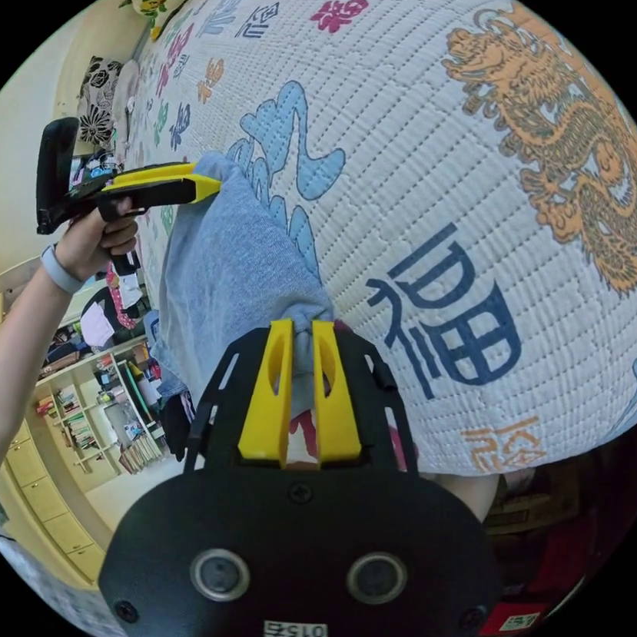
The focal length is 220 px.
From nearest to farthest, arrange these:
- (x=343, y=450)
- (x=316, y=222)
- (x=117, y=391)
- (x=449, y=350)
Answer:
1. (x=343, y=450)
2. (x=449, y=350)
3. (x=316, y=222)
4. (x=117, y=391)

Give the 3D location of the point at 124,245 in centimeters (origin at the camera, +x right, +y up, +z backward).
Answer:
(-23.0, 9.0, -18.8)

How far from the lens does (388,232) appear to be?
0.360ft

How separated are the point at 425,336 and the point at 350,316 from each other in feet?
0.17

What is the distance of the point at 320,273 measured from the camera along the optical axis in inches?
5.92

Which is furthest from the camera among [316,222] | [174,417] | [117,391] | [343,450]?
[117,391]

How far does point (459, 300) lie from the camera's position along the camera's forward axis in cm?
9.7

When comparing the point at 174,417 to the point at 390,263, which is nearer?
the point at 390,263

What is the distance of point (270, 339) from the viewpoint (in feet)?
0.34

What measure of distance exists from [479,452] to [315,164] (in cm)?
22.0

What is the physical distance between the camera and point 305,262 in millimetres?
154

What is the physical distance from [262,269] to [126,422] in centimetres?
274.8

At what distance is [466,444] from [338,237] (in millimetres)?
163

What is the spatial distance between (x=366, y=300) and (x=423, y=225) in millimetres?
55

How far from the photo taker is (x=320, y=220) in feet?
0.44

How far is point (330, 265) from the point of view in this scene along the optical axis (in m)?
0.14

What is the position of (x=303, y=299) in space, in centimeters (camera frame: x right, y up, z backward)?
(-1.0, 1.3, -14.5)

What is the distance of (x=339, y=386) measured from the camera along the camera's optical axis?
0.263ft

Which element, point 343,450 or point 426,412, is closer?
point 343,450

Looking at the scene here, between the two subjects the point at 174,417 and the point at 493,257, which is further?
the point at 174,417

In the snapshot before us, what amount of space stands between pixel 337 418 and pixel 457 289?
0.08m

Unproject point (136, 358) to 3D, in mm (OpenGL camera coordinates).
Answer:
(-1885, -399, -1751)

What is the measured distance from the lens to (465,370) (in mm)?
104
